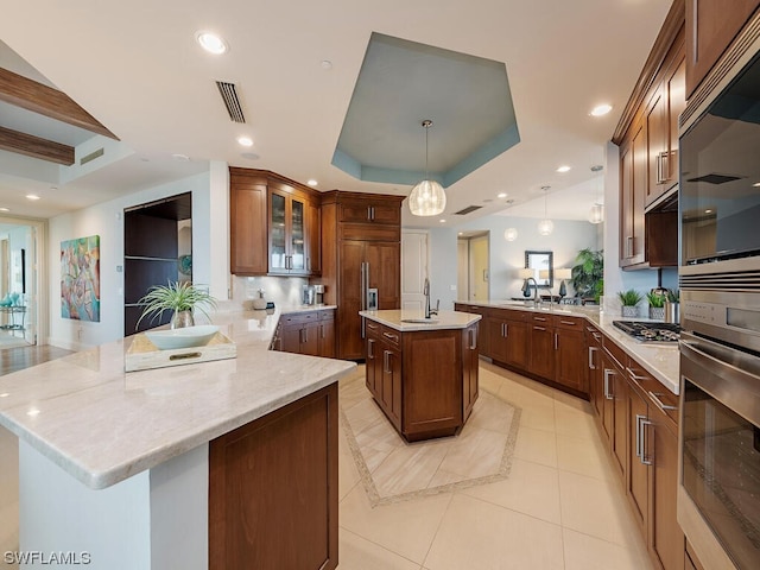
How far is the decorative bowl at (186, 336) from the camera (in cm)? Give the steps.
Opposite edges: (147, 339), (218, 330)
Real span ≈ 29.3 cm
Apparent span = √((218 - 147)² + (339 - 330)²) = 72 px
Focal length ≈ 330 px
Depth = focal length × real span / apparent span = 330 × 29.3 / 72 = 134.3 cm
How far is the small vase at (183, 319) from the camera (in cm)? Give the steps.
Opposite edges: (170, 321), (194, 321)
Real span ≈ 11.8 cm
Apparent span = 194 - 170 = 24 px
Depth = focal length × real span / apparent span = 330 × 11.8 / 24 = 162.3 cm
